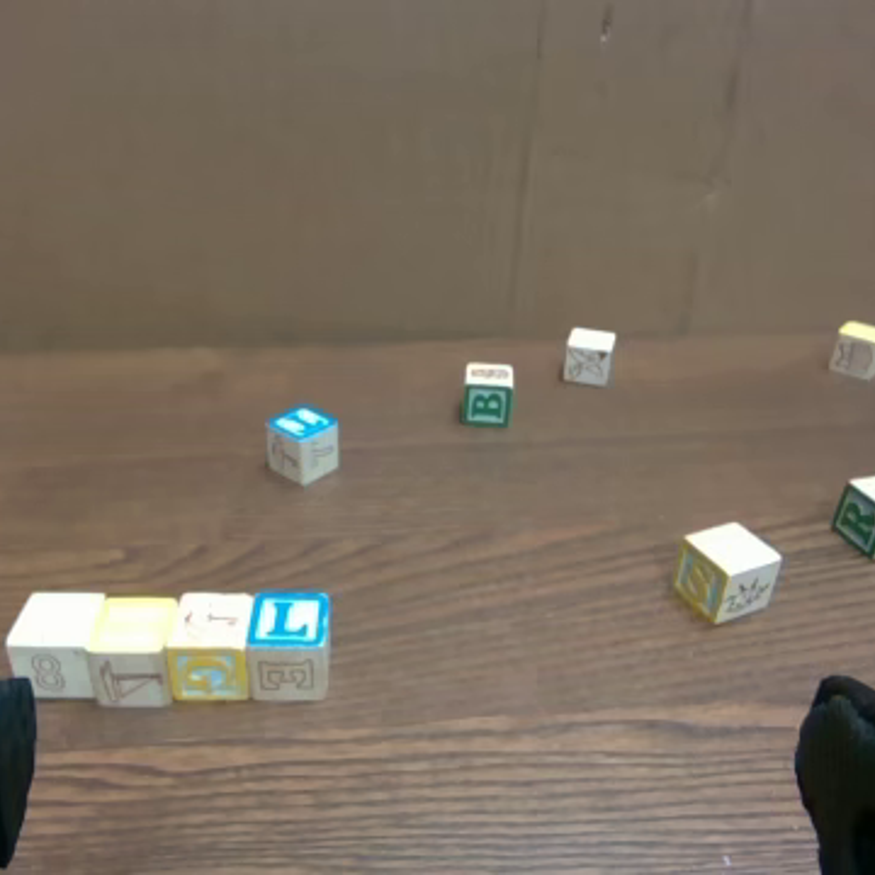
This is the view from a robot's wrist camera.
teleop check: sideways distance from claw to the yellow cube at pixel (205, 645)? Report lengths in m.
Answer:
Left 0.07 m
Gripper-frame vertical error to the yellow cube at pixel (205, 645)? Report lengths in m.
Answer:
Down 0.13 m
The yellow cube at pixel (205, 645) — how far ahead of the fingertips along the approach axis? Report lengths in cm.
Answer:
Around 16 cm
